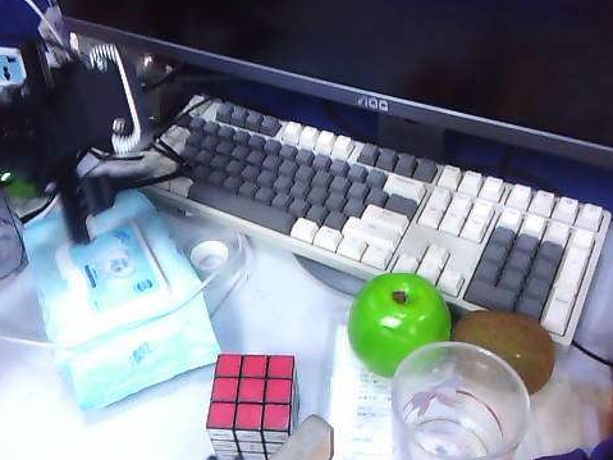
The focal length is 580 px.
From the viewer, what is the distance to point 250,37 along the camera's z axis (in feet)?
1.438

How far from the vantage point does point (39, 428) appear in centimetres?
45.1

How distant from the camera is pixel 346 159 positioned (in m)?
0.575

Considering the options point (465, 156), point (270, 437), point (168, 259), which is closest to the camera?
point (270, 437)

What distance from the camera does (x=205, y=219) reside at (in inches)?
23.33

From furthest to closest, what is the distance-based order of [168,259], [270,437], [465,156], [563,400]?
[465,156] → [168,259] → [563,400] → [270,437]

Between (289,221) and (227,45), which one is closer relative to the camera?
(227,45)

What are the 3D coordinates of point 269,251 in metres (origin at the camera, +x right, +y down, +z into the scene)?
(-0.036, 0.021, 0.563)

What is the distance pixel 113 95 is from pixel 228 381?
216 mm

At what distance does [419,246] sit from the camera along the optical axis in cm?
50.9

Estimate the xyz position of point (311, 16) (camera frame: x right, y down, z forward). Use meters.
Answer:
(0.003, -0.145, 0.398)

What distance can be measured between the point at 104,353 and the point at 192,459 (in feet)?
0.350

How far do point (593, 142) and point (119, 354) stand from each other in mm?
365

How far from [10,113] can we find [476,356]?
0.357 metres

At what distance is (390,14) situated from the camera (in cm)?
37.0

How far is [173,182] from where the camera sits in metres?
0.587

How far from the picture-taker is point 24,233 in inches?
21.24

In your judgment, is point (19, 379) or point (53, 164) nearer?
point (53, 164)

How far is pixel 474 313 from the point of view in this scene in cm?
44.8

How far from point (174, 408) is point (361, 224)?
0.734 feet

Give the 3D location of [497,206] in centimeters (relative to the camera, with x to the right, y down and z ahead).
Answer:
(16.7, -2.0, 52.0)

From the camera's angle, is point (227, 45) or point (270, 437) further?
point (227, 45)

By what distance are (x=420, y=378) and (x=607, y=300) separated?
8.77 inches
